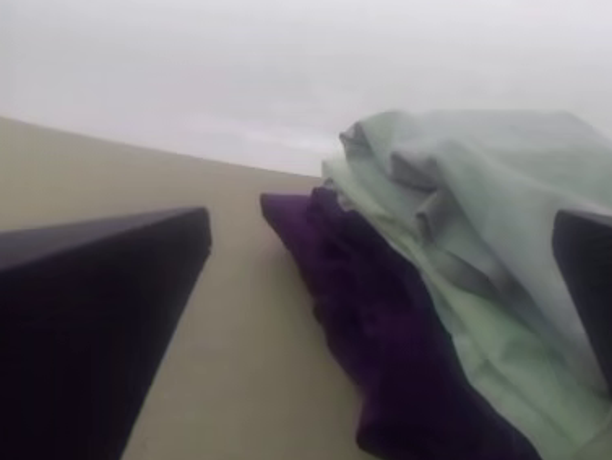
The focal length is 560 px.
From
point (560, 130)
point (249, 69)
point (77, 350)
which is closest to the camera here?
point (77, 350)

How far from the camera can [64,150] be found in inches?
21.65

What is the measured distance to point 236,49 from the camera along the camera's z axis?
0.663 metres

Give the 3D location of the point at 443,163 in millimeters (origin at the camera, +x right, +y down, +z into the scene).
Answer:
(63, -30, 250)

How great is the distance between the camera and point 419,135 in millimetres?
286

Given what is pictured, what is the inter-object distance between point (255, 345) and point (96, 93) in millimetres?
540

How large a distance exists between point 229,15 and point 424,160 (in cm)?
47.3

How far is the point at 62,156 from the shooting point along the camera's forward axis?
53.0 centimetres

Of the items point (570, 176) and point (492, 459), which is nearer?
point (492, 459)

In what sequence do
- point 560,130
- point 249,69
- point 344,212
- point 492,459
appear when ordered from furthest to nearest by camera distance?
point 249,69
point 344,212
point 560,130
point 492,459

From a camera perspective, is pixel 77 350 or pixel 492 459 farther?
pixel 492 459

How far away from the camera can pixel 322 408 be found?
27.9 centimetres

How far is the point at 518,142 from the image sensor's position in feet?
0.890

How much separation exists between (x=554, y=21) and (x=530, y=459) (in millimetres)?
554

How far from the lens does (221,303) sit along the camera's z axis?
1.169 ft

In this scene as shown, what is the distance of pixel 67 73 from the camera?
72.3 centimetres

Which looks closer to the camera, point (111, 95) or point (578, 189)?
point (578, 189)

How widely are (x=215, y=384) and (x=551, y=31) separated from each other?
54.6 cm

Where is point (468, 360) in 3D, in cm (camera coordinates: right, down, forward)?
(6.6, 5.8, 22.7)

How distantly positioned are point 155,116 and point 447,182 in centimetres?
55.8

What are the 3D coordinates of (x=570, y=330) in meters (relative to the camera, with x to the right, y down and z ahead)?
(0.090, 0.040, 0.179)

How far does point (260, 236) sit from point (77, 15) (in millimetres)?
470

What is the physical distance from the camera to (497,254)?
220 mm
